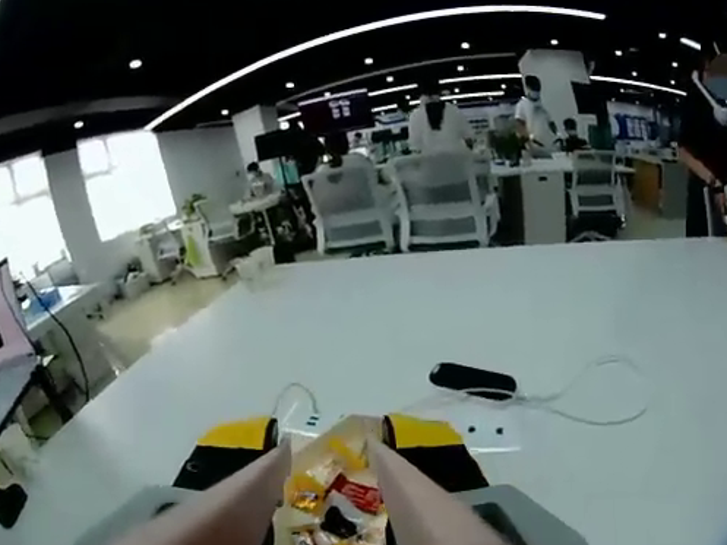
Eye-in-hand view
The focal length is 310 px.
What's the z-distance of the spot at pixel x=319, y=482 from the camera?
Estimated at 10.0 in.

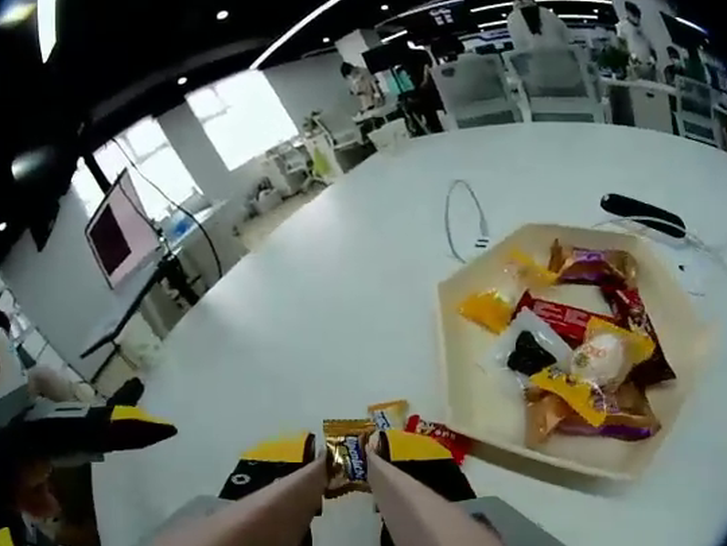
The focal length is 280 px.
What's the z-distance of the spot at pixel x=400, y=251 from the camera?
Estimated at 13.4 in.

